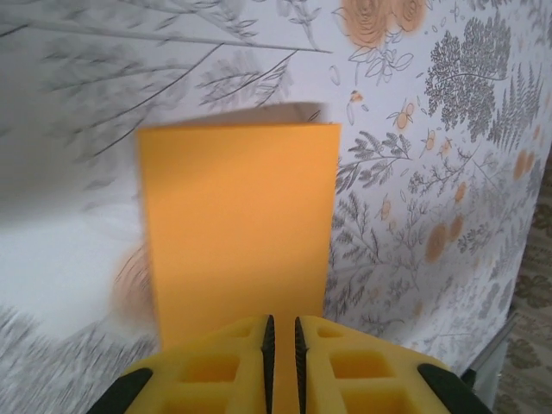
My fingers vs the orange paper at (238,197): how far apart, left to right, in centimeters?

left 1.9 centimeters

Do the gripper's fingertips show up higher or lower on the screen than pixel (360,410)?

higher

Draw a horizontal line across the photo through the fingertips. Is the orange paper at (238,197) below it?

no

